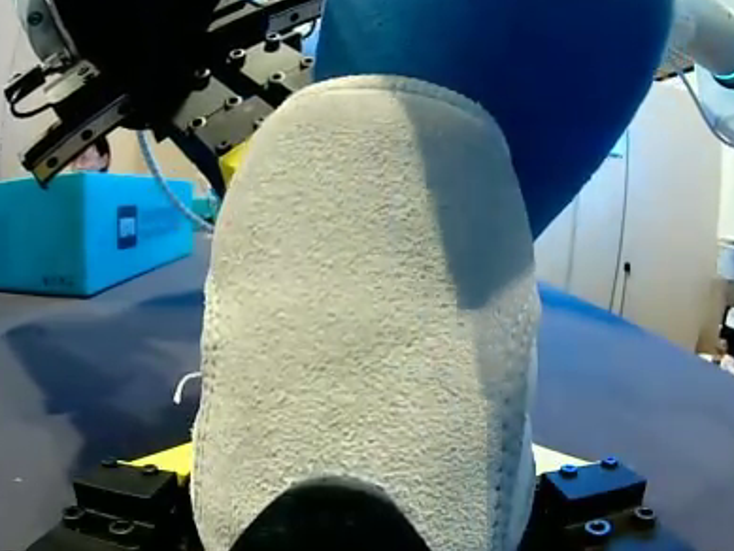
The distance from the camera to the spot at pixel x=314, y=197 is 65 mm.
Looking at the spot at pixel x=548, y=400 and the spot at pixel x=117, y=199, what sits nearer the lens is the spot at pixel x=548, y=400.
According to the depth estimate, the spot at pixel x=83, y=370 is 208 mm from the camera.
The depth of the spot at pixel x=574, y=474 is 79 mm.
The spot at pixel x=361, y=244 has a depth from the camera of 64 mm.
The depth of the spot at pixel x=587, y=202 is 2097 mm.
